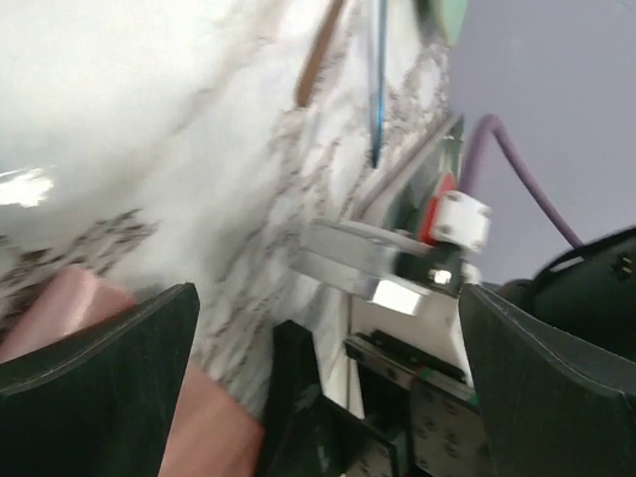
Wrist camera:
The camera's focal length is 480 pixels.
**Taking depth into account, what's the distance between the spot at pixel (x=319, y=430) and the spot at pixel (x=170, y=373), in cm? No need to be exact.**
13 cm

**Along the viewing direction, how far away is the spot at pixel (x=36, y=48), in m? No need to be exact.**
0.10 m

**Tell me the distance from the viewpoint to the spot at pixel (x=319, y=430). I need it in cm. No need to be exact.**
24 cm

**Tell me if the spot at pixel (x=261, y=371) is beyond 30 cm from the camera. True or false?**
False

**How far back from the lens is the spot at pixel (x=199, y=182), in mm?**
161 mm

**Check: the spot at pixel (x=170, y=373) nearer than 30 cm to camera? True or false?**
True

